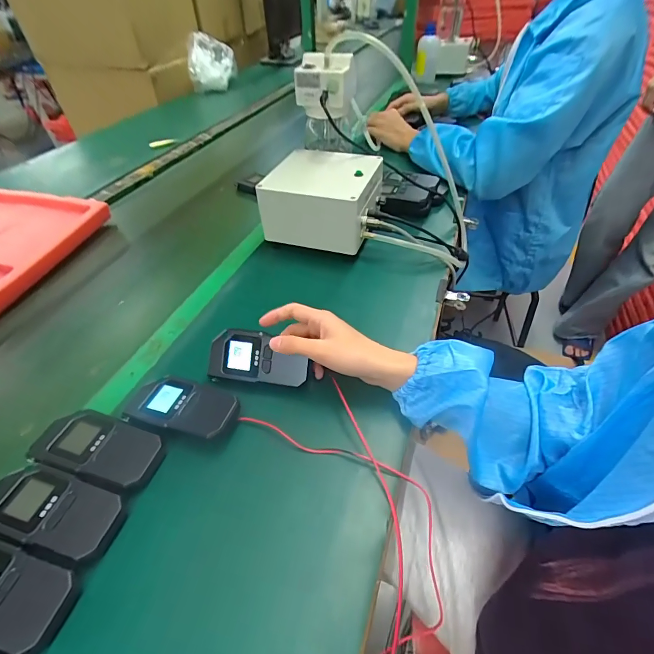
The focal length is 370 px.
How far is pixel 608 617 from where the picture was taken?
26.2 centimetres

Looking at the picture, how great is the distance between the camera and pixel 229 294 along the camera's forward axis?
0.509 meters

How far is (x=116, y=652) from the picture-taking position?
0.266 metres

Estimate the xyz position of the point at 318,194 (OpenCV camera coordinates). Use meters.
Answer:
(-0.013, -0.187, 0.515)

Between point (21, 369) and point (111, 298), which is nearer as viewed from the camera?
point (21, 369)

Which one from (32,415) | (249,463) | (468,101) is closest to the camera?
(249,463)

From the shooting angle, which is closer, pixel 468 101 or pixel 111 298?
pixel 111 298

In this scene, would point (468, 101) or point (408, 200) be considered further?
point (468, 101)

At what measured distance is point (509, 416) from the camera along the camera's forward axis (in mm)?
359

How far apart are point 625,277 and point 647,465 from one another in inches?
47.52

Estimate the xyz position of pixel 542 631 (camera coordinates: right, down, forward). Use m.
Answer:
(0.175, 0.247, 0.297)

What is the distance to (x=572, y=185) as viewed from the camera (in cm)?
80.1

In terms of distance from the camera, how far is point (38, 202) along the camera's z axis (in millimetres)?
668

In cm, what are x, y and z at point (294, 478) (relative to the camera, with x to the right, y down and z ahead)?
(-3.2, 14.9, 35.9)

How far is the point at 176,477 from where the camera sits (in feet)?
1.137

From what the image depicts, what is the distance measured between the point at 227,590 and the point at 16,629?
14.4cm

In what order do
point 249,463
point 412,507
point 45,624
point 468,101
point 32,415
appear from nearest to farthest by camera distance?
point 45,624 → point 249,463 → point 412,507 → point 32,415 → point 468,101

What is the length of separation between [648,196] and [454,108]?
673 mm

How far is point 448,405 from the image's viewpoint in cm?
33.7

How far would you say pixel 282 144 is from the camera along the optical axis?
1121mm

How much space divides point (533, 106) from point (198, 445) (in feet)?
2.484

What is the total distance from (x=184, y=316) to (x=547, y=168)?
0.737 m

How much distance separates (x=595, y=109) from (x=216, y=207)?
2.460 ft
